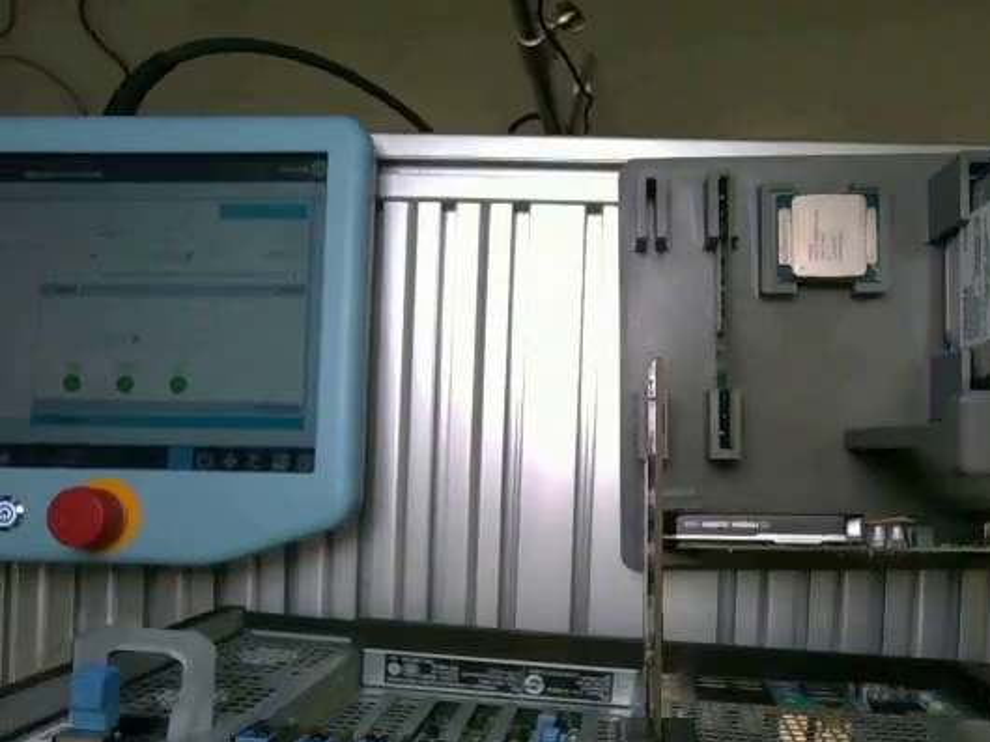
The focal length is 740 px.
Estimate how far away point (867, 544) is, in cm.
30.4
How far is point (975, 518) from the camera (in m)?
0.326
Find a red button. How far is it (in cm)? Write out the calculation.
Pixel: (84, 518)
Edges: (85, 486), (85, 550)
Span in pixels = 550 − 486 = 64 px
Physical span ≈ 3.0 cm
Depth = focal length × physical span / span in pixels = 740 × 3.0 / 64 = 34.7 cm
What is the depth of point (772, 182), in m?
0.371
